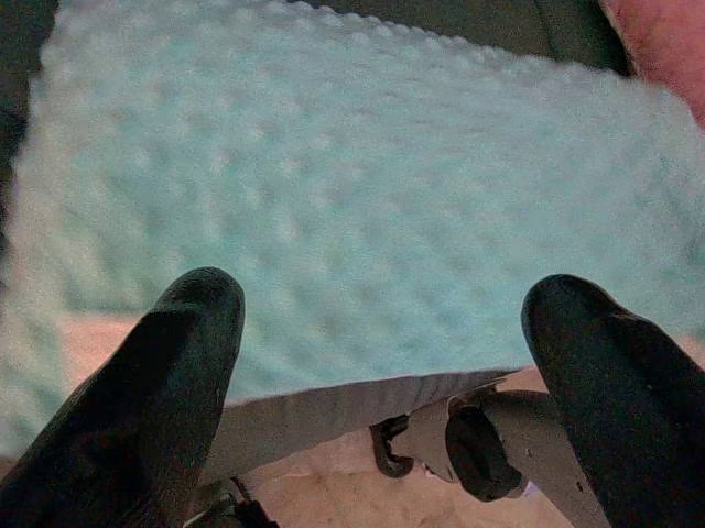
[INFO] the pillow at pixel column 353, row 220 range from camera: 6.0 inches
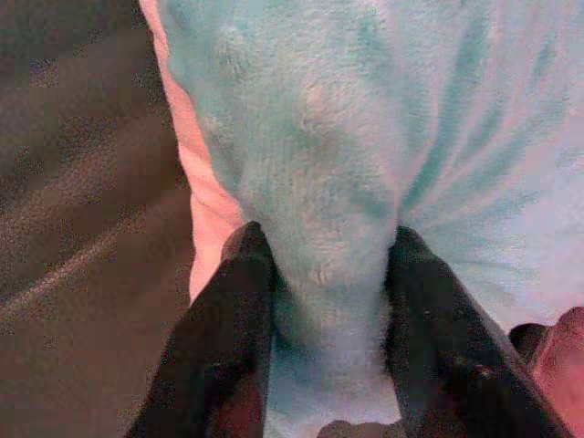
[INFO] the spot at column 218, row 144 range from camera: 3.4 inches
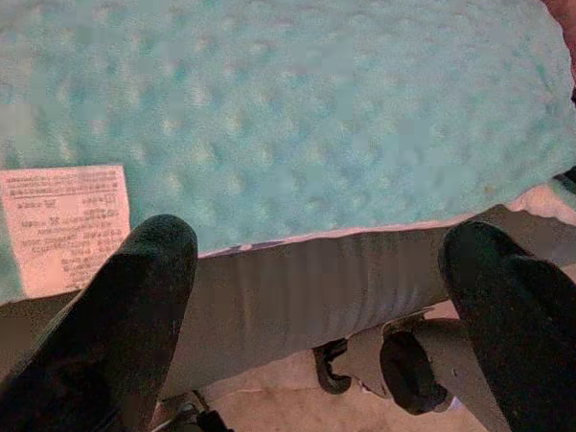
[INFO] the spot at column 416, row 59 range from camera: 9.1 inches
